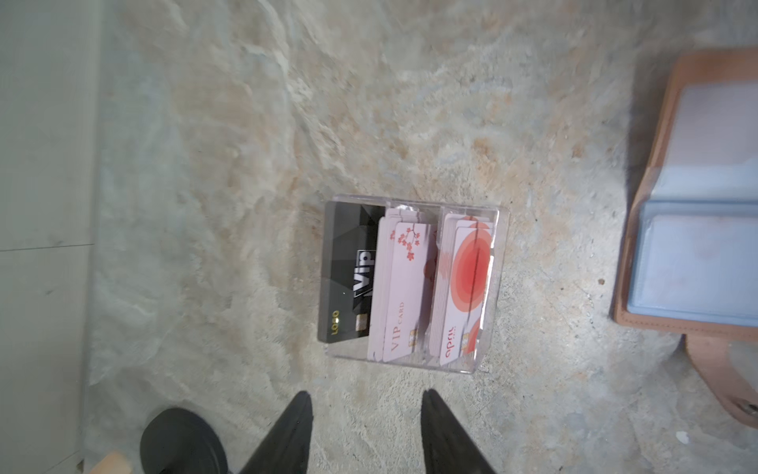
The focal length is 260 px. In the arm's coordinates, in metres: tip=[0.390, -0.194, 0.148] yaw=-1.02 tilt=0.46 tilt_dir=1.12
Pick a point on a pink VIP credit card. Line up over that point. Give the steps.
Pink VIP credit card: pixel (414, 237)
Going straight down, the gripper lands at: (398, 324)
Offset right in the picture ≈ 0.009 m
Offset up in the picture ≈ 0.051 m
Picture right, in the arm's axes = (cos(yaw), sin(yaw)) = (cos(-1.02), sin(-1.02)) = (0.523, -0.852)
Picture up, in the arm's axes = (-sin(yaw), cos(yaw)) = (0.852, 0.523)
Move = offset right * picture right + offset up * picture up = 0.009 * (0.523, -0.852) + 0.051 * (0.852, 0.523) = (0.048, 0.019) m
New position = tip + move = (0.390, -0.194) + (0.048, 0.019) = (0.438, -0.175) m
Length of the move = sqrt(0.048^2 + 0.019^2) = 0.052 m
Already lined up (within 0.02 m)? 0.052 >= 0.02, so no
